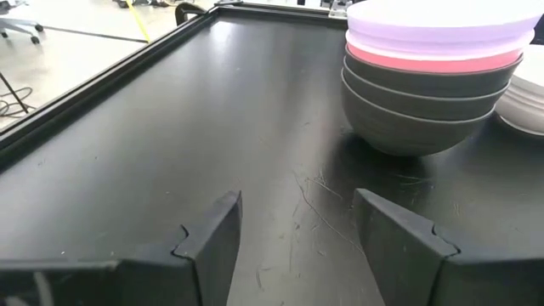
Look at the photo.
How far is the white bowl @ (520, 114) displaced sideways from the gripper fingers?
Roughly 28.3 cm right for the white bowl @ (520, 114).
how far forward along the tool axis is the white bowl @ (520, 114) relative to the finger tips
It's 22.7 cm.
